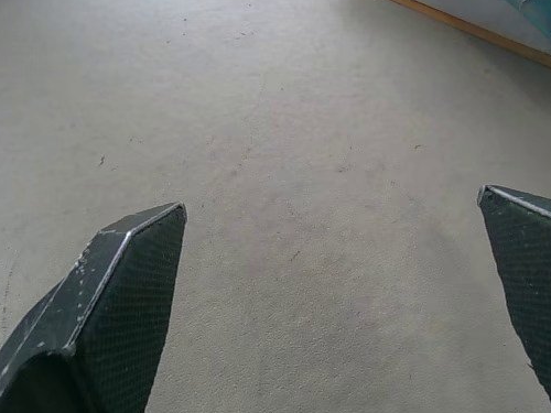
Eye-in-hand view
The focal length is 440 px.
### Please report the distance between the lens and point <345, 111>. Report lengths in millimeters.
163 mm.

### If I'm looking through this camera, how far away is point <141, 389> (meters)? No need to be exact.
0.08 m.

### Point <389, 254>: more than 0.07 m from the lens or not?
Yep.

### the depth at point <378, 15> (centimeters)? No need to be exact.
20 cm.

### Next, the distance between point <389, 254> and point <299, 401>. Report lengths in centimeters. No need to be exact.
5 cm.

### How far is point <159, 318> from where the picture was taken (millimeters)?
85 mm.

